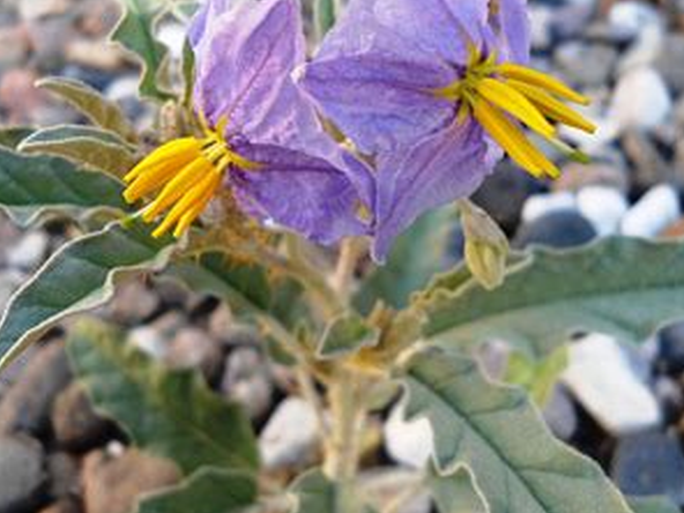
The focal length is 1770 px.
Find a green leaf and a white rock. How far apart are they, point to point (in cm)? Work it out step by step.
Green leaf: at (615, 292), depth ≈ 17.4 cm
White rock: at (611, 384), depth ≈ 20.3 cm
Difference across the image ≈ 1.4 cm
Depth difference = 20.3 - 17.4 = 2.9 cm
Distance = √(difference across the image² + depth difference²) = √(1.4² + 2.9²) = 3.2 cm
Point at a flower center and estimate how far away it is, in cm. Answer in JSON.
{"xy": [518, 105], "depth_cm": 12.8}
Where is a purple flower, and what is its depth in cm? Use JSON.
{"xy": [440, 49], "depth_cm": 13.0}
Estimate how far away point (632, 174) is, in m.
0.24
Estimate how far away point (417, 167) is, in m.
0.13
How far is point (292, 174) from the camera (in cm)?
13.2
